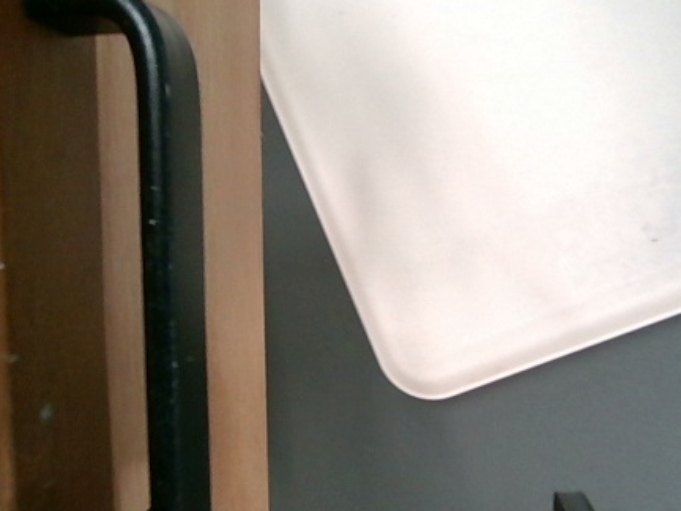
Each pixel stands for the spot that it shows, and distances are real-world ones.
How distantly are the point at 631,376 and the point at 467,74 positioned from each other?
0.668 ft

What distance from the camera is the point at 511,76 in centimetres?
35.6

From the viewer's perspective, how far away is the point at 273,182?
0.411 meters

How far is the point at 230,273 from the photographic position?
0.200 metres

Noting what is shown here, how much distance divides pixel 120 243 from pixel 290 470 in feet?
0.959

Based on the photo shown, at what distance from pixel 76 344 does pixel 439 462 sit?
285 millimetres

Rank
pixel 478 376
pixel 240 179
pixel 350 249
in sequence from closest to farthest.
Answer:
pixel 240 179
pixel 478 376
pixel 350 249

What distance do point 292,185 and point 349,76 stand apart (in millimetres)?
78

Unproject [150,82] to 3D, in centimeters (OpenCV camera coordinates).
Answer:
(-3.6, -3.3, 12.5)

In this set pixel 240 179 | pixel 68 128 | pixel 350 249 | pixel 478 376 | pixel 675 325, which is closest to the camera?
pixel 68 128

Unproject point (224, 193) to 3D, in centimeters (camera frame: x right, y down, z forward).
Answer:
(-3.6, -1.9, 19.9)

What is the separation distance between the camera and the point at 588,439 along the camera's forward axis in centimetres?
34.5

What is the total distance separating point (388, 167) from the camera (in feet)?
1.256

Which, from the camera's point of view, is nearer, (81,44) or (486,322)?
(81,44)

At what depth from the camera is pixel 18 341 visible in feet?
0.428

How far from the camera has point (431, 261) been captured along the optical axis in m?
0.375

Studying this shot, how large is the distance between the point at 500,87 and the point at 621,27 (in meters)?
0.074

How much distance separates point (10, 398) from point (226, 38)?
0.132 metres

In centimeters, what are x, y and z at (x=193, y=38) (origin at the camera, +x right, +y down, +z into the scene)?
(-4.3, -6.4, 18.9)

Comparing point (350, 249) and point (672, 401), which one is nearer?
point (672, 401)

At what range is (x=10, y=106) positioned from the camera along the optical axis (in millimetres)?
132

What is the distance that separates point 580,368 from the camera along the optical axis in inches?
13.64

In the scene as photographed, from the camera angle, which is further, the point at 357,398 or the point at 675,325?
the point at 357,398
